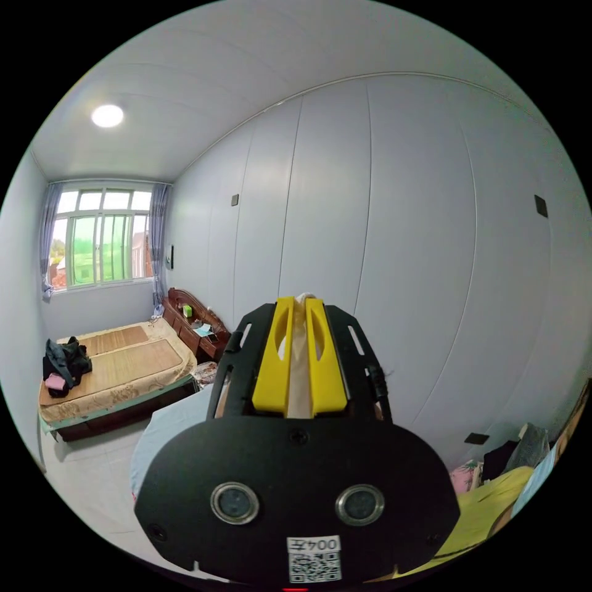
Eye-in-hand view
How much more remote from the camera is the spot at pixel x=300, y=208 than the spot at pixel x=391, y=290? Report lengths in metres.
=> 0.240 m.
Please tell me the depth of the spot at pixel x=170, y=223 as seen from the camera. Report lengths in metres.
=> 2.863 m.
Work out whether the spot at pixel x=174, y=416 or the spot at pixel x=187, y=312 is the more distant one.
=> The spot at pixel x=187, y=312.
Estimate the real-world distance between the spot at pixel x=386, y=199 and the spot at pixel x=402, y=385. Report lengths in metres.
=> 1.176 m.
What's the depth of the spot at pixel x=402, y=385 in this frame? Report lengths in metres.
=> 0.956 m.
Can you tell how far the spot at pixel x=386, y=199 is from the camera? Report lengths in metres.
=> 0.840 m.
